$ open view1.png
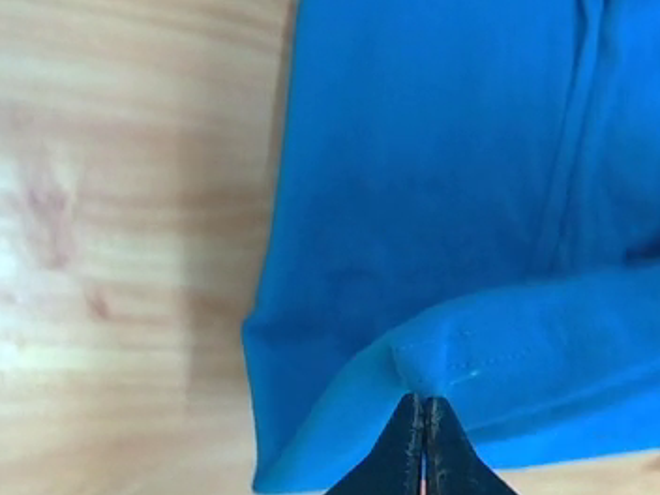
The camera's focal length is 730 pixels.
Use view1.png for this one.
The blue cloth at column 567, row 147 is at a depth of twenty-seven centimetres.
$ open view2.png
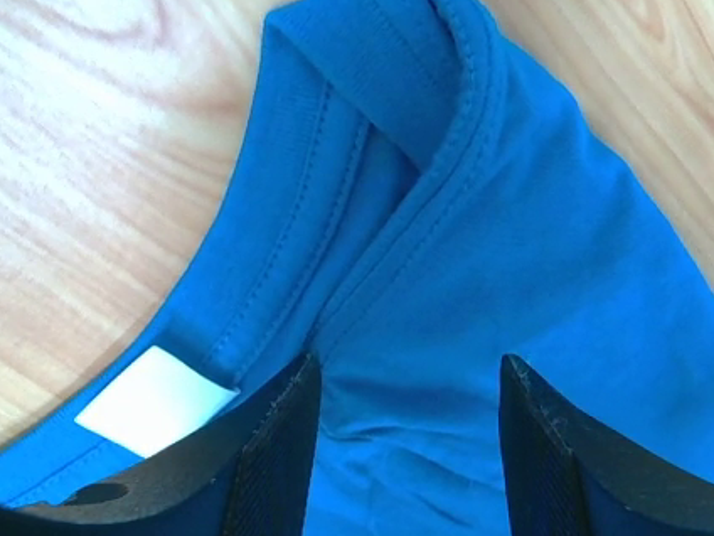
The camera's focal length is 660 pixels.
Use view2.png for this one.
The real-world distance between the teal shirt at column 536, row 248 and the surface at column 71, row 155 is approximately ten centimetres.
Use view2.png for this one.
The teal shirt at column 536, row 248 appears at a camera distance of fourteen centimetres.
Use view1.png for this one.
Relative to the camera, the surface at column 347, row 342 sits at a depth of twenty-seven centimetres.
